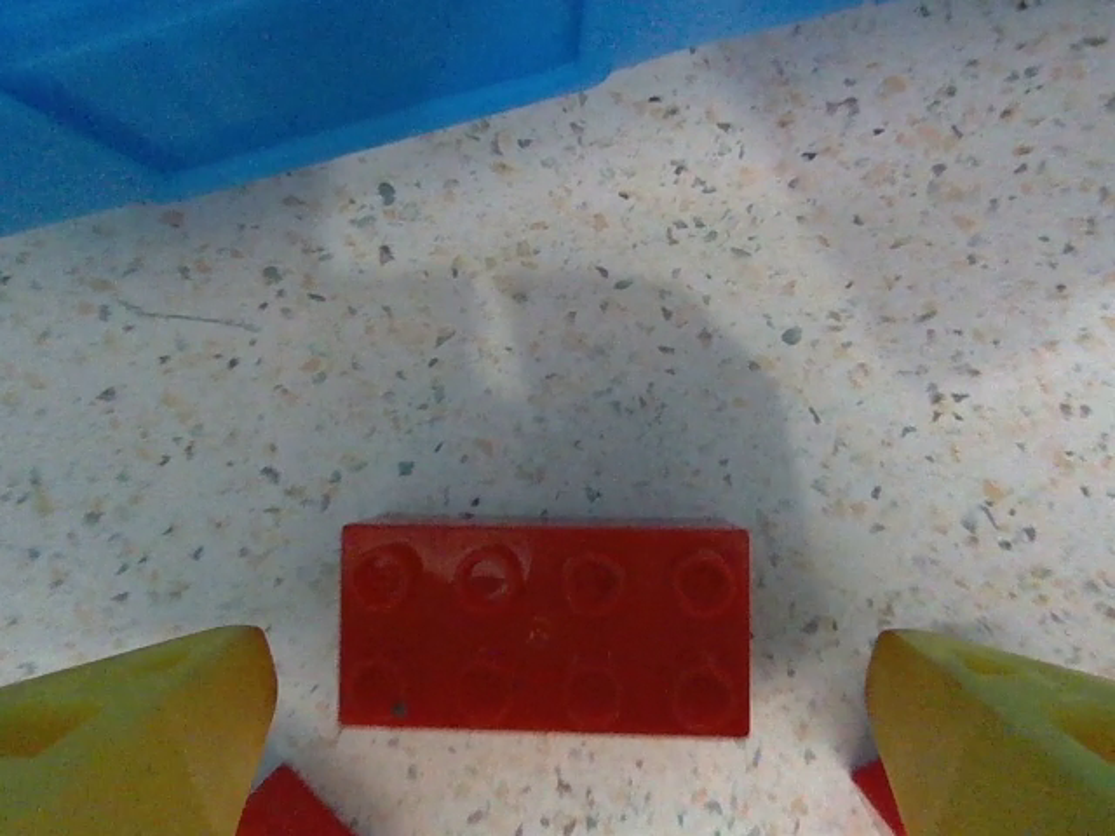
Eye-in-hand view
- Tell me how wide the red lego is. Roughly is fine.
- Around 3 centimetres.
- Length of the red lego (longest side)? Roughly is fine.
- Around 6 centimetres.
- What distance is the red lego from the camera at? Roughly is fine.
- Around 10 centimetres.
